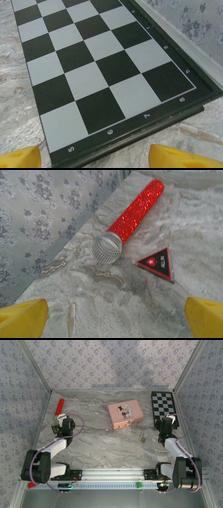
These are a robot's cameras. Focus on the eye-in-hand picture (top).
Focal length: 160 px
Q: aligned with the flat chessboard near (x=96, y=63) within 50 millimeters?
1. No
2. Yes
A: 2
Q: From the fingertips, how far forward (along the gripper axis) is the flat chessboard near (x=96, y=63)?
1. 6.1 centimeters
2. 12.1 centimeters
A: 2
